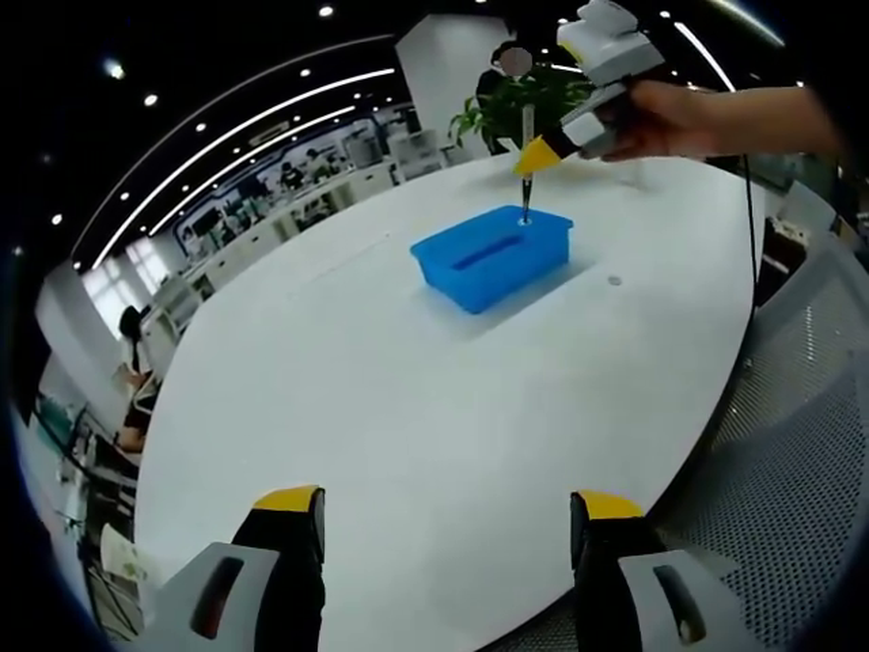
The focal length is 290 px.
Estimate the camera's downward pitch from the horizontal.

38 degrees

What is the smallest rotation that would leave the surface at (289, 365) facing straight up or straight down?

0 degrees

